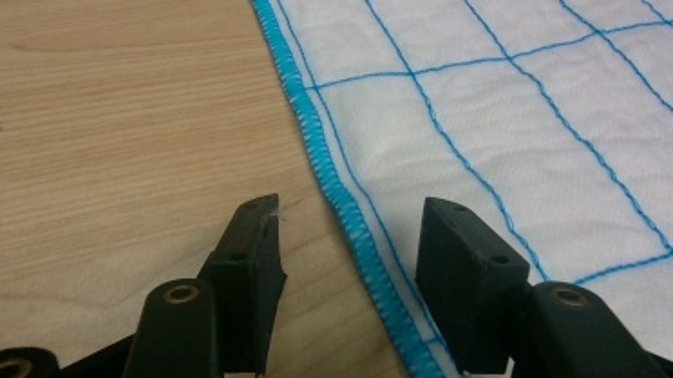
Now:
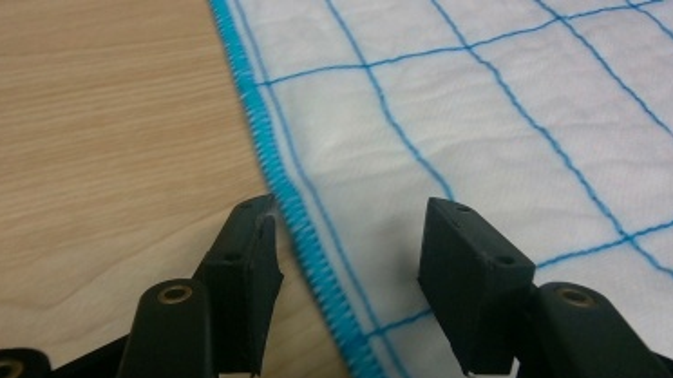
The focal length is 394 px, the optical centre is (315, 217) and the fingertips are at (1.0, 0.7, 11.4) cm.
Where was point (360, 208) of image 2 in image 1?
[415, 216]
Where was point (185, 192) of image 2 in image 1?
[239, 194]
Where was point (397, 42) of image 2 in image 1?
[440, 51]
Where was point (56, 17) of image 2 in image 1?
[101, 14]
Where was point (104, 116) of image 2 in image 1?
[154, 115]
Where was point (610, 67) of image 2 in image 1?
[649, 83]
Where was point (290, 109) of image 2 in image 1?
[340, 114]
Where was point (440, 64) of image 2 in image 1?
[484, 74]
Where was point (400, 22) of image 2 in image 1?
[443, 31]
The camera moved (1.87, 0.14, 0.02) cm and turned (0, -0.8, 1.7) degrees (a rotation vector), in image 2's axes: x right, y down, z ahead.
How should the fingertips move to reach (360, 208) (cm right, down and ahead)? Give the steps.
In image 1: (415, 216)
Lens distortion: small
Without the rotation = (415, 216) rotated by (0, 0.8, -1.7) degrees = (421, 213)
Parallax in x = 421 - 360 = 61 px
Pixels from centre = 421 - 315 = 106 px
Depth = (focal length · move right - pixels from centre · move ahead) / parallax = (394 · 1.87 - 106 · 0.02) / 61 = (736.78 - 2.12) / 61 = 734.66 / 61 = 12.0 cm
Right of the camera = (x - centre x) · depth / focal length = (360 - 315) · 12.0 / 394 = 1.4 cm
Down from the camera = (y - centre y) · depth / focal length = (208 - 217) · 12.0 / 394 = -0.3 cm
Offset = (right, down, depth) - fingertips = (1.4, -0.3, 12.0) - (1.0, 0.7, 11.4) = (0.4, -1.0, 0.6) cm
Between the fingers? maybe
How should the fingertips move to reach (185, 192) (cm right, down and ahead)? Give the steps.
In image 1: (239, 194)
Lens distortion: small
Without the rotation = (239, 194) rotated by (0, 0.8, -1.7) degrees = (244, 196)
Parallax in x = 244 - 185 = 59 px
Pixels from centre = 244 - 315 = -71 px
Depth = (focal length · move right - pixels from centre · move ahead) / parallax = (394 · 1.87 - (-71) · 0.02) / 59 = (736.78 - (-1.42)) / 59 = 738.2 / 59 = 12.5 cm
Right of the camera = (x - centre x) · depth / focal length = (185 - 315) · 12.5 / 394 = -4.1 cm
Down from the camera = (y - centre y) · depth / focal length = (192 - 217) · 12.5 / 394 = -0.8 cm
Offset = (right, down, depth) - fingertips = (-4.1, -0.8, 12.5) - (1.0, 0.7, 11.4) = (-5.1, -1.5, 1.1) cm
Between the fingers? no
